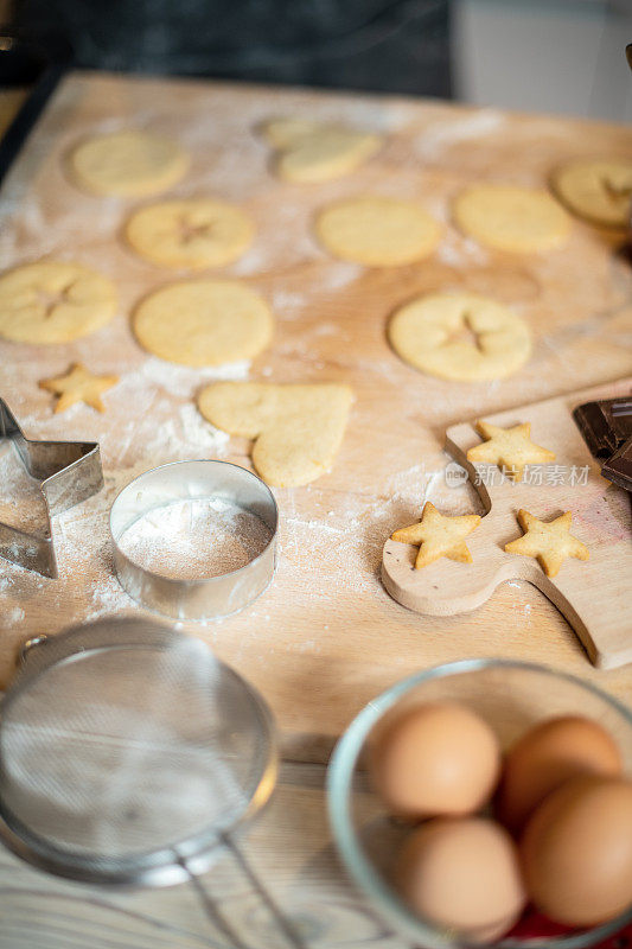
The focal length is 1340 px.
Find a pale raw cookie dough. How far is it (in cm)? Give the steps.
Position in the image: (282, 425)
Endpoints: (199, 401), (342, 440)
Apparent size = √((342 − 199)² + (440 − 401)²) = 148 px
Physical size ≈ 7.4 cm
Depth = focal length × physical size ÷ apparent size = 1340 × 7.4 ÷ 148 = 67.0 cm
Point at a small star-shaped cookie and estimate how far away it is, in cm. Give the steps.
Position in the image: (439, 536)
Endpoints: (391, 539), (478, 524)
Apparent size = √((478 − 391)² + (539 − 524)²) = 88 px
Physical size ≈ 3.9 cm
Depth = focal length × physical size ÷ apparent size = 1340 × 3.9 ÷ 88 = 59.4 cm
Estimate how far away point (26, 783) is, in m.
0.51
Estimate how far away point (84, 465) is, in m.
0.62
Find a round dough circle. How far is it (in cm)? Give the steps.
Position in the image: (453, 354)
Endpoints: (389, 327), (530, 346)
Apparent size = √((530 − 389)² + (346 − 327)²) = 142 px
Physical size ≈ 7.7 cm
Depth = focal length × physical size ÷ apparent size = 1340 × 7.7 ÷ 142 = 72.7 cm
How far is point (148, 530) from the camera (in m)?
0.62
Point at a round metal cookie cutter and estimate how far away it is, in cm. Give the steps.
Position in the image: (195, 489)
Endpoints: (193, 462), (196, 618)
Apparent size = √((196 − 193)² + (618 − 462)²) = 156 px
Physical size ≈ 7.1 cm
Depth = focal length × physical size ÷ apparent size = 1340 × 7.1 ÷ 156 = 61.0 cm
